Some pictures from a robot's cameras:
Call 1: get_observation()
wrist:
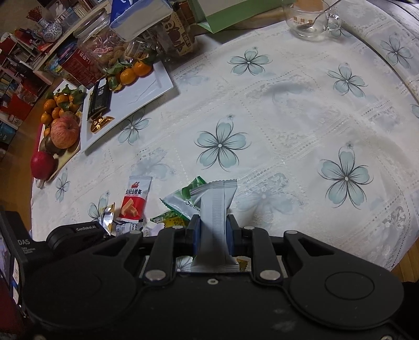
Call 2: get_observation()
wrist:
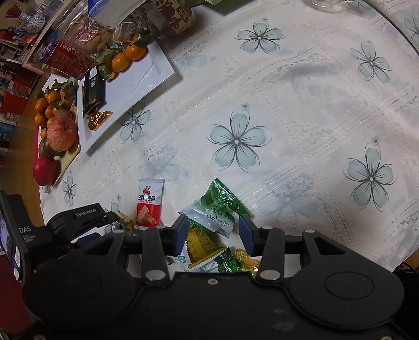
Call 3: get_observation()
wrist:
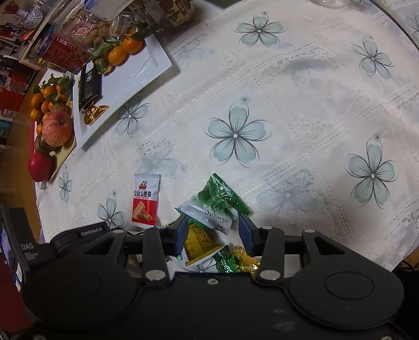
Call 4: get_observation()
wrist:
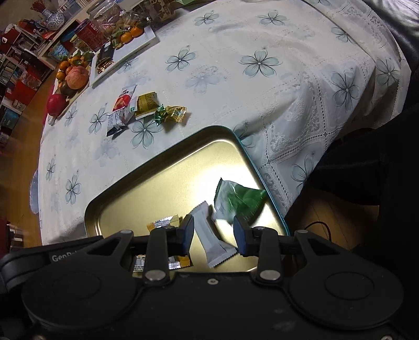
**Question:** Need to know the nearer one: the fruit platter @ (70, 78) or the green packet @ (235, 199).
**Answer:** The green packet.

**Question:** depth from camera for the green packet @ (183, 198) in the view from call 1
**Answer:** 23.0cm.

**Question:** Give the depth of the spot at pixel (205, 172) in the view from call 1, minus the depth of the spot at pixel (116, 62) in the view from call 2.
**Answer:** -4.3cm.

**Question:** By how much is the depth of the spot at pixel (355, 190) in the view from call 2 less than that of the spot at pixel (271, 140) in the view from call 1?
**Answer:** 7.0cm.

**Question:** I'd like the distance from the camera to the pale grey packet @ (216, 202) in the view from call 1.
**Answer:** 14.0cm.

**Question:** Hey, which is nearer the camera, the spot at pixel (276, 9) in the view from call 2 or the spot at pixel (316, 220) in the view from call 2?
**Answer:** The spot at pixel (316, 220) in the view from call 2.

